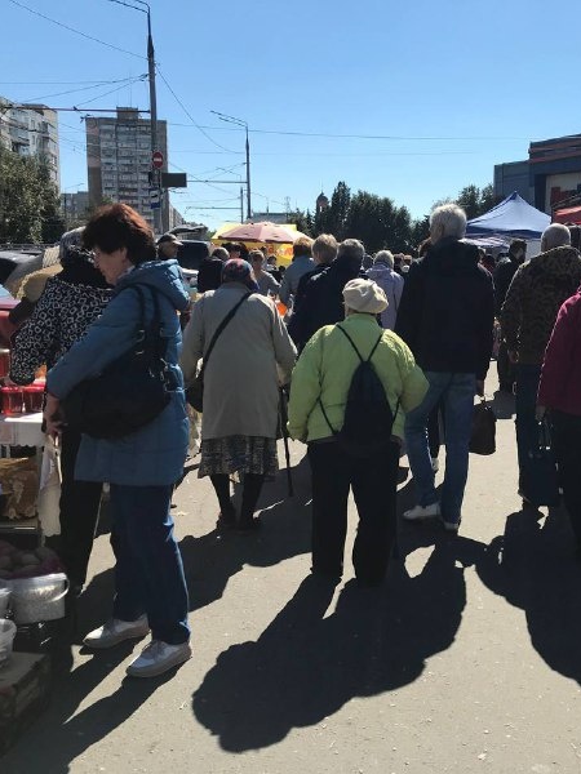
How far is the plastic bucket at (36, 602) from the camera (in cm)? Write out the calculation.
Edges: (10, 599), (66, 599)
True size: about 24.5 cm
Size in pixels = 66 - 10 = 56 px
Focal length: about 760 px
Distance from the camera = focal length * true size / size in pixels = 760 * 24.5 / 56 = 332.5 cm
